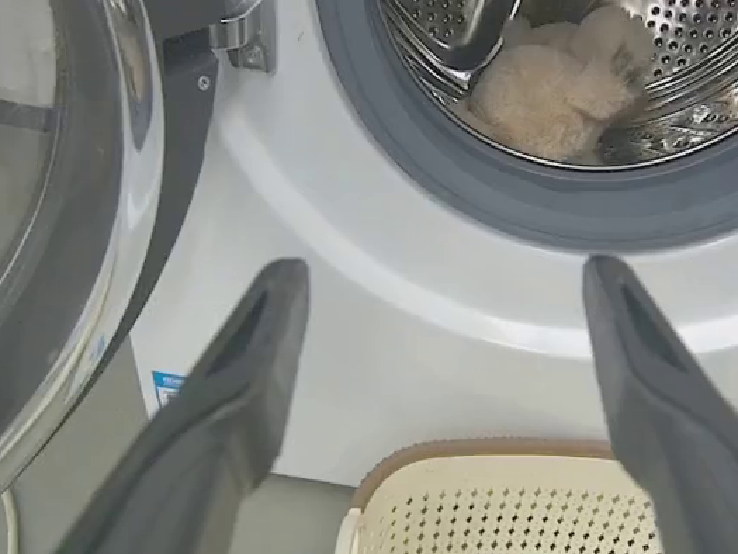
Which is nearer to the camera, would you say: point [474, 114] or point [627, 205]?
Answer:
Looks like point [627, 205].
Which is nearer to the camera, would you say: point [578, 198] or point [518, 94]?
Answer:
Looks like point [578, 198].
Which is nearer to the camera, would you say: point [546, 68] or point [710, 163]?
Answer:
Looks like point [710, 163].
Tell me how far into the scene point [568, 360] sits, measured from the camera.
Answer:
Roughly 474 mm from the viewpoint.
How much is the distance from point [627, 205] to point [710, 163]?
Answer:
Approximately 64 mm.
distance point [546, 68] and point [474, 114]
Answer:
Just about 71 mm.
